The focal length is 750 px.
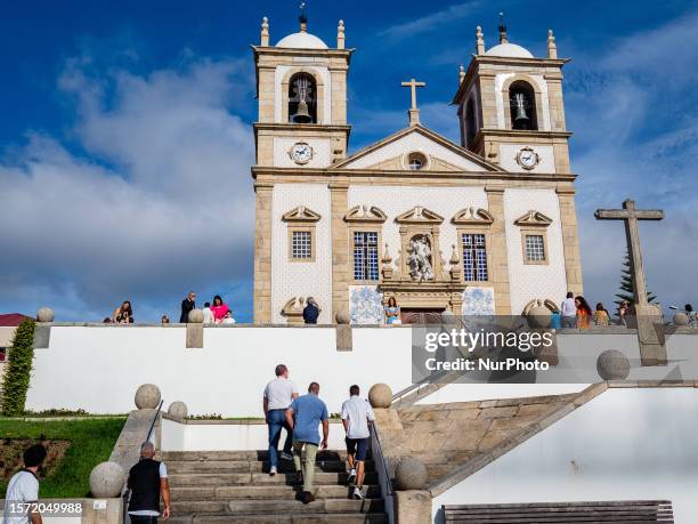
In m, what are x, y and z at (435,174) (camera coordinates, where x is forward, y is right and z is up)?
(24.36, 2.81, 2.87)

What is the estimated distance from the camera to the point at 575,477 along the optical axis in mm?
8523

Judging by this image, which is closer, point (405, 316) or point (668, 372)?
point (668, 372)

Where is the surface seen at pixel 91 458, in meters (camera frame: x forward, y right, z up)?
(9.84, -3.40, -2.59)

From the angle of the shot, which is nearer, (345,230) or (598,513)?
(598,513)

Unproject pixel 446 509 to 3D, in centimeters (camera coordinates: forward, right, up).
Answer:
(788, 103, -261)

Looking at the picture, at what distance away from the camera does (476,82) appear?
89.4 ft

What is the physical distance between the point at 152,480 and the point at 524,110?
22632 millimetres

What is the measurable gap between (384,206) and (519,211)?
4.48 metres

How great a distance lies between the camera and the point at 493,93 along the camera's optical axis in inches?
1048

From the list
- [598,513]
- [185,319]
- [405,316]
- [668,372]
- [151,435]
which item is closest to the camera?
[598,513]

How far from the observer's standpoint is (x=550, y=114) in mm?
26516

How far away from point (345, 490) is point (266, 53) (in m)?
20.0

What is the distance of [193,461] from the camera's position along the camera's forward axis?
994 cm

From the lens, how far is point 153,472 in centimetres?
703

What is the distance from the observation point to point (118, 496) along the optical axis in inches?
306

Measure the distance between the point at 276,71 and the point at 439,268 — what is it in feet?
29.8

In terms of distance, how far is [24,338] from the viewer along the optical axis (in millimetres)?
14914

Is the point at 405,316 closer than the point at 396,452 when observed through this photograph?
No

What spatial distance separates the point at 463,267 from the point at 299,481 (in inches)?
590

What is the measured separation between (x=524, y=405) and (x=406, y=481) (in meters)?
2.90

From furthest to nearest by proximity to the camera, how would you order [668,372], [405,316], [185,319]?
[405,316]
[185,319]
[668,372]

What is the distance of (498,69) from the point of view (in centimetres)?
2692
